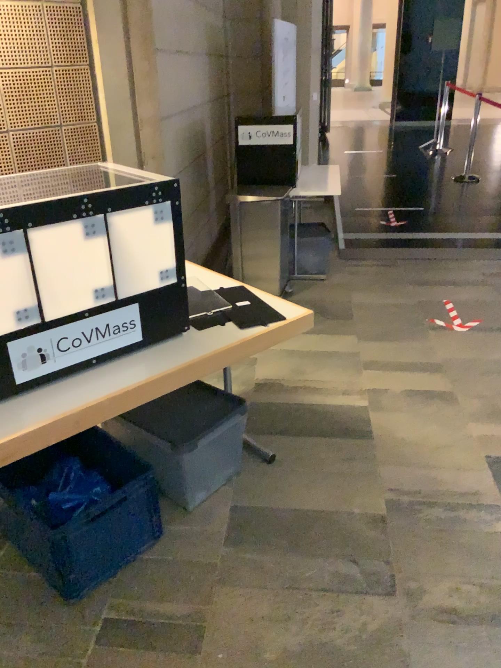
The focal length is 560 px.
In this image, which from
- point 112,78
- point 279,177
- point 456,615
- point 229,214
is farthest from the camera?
point 279,177

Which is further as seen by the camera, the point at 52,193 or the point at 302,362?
the point at 302,362

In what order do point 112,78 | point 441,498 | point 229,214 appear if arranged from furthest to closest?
point 229,214
point 112,78
point 441,498

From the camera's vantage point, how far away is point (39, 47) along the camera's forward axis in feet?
7.93

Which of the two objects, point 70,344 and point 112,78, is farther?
point 112,78

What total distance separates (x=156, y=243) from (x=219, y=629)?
3.91 ft

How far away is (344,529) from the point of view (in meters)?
2.05

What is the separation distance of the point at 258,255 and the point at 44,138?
68.2 inches

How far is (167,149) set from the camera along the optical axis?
13.5 ft

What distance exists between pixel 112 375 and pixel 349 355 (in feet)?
6.18

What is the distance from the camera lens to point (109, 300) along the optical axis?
65.4 inches

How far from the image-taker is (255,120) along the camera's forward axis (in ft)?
13.7

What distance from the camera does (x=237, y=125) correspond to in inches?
162

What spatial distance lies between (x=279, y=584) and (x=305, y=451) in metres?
0.73

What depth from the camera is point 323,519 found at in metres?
2.09

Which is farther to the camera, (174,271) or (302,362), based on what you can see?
(302,362)

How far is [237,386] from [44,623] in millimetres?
1498

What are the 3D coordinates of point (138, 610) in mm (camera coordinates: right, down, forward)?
(-353, 902, 1767)

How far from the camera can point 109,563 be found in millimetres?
1871

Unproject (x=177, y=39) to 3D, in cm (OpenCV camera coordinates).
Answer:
(-53, -212, 410)

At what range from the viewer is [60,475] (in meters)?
2.11

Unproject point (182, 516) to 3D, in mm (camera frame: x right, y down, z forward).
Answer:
(-256, 728, 2131)

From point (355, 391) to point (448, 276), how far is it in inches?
77.8
